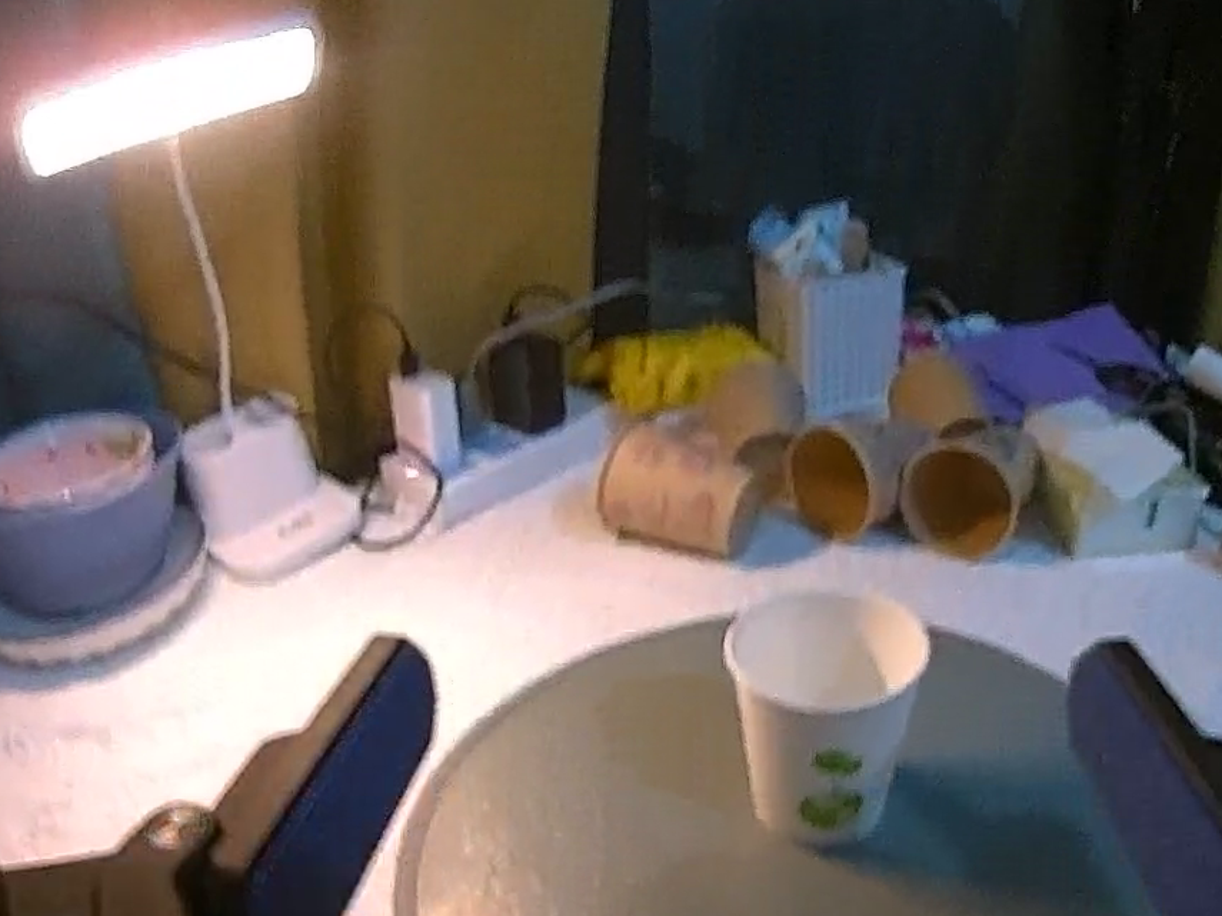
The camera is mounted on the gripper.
**Suppose the image is mirrored so that its left and right trade places. Is the white paper cup then on the right or left side?**
left

**With the camera held level facing south, which way from centre lies the white paper cup, east or west?**
west

